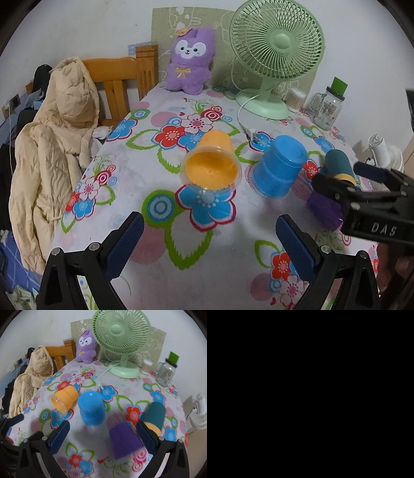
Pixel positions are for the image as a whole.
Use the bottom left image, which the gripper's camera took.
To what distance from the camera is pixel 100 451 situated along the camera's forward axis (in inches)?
6.08

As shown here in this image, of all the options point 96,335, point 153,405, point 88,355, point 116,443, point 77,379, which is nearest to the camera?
point 116,443

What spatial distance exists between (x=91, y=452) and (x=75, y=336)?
0.59m

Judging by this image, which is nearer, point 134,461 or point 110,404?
point 134,461

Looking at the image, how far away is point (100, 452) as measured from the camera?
15.3 cm

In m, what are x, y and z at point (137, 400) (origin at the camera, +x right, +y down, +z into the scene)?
(0.117, 0.007, 0.250)

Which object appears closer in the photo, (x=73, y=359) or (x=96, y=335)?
(x=96, y=335)

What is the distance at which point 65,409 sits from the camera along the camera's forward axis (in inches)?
7.16

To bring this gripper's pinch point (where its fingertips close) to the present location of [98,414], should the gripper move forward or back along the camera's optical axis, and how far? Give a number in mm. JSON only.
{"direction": "forward", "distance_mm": 33}

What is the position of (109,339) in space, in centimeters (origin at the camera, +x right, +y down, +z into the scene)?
(2.3, -19.0, 20.4)

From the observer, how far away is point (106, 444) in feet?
0.55

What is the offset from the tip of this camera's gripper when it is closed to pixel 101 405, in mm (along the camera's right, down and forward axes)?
(-2, -23, 30)

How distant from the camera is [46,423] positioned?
0.19 meters

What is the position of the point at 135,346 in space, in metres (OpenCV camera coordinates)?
(0.106, -0.168, 0.201)

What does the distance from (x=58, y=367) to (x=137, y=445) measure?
2.443 ft

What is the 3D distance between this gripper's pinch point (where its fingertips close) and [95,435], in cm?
7.6

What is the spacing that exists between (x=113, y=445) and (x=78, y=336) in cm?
56.3

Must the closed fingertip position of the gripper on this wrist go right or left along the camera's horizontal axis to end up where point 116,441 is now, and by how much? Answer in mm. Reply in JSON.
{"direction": "right", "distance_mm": 26}

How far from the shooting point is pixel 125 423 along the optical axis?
15.4cm

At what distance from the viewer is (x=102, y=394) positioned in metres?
0.27

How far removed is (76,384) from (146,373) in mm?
346

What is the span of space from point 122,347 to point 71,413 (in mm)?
261

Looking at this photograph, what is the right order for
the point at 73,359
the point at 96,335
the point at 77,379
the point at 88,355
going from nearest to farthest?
the point at 96,335 → the point at 77,379 → the point at 88,355 → the point at 73,359

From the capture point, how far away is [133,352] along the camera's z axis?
224 mm

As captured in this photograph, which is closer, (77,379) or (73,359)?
(77,379)

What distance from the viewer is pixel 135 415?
8.44 inches

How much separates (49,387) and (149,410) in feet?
1.26
